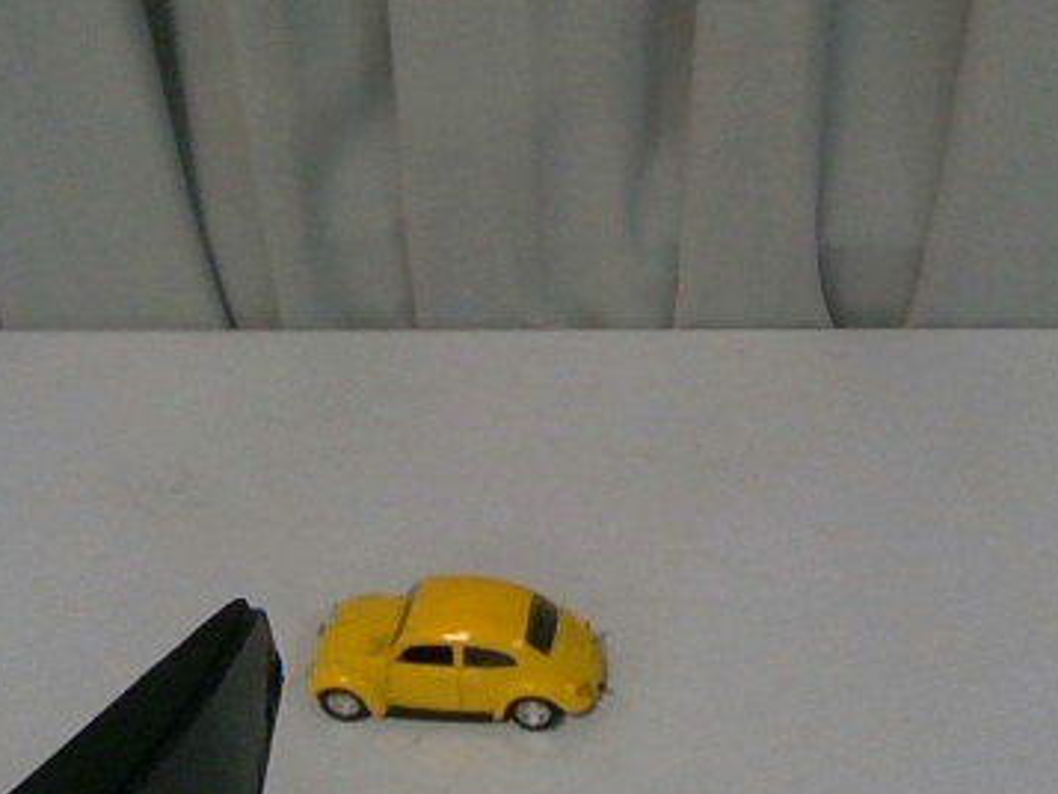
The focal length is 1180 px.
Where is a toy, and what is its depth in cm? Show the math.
Pixel: (478, 650)
Edges: (319, 645), (604, 659)
Apparent size = √((604 - 319)² + (659 - 645)²) = 285 px
Real size ≈ 9.9 cm
Distance = focal length · real size / apparent size = 1180 · 9.9 / 285 = 41.0 cm
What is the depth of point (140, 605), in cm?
47.6
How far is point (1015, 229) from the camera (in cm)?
60.1
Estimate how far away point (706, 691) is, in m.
0.434
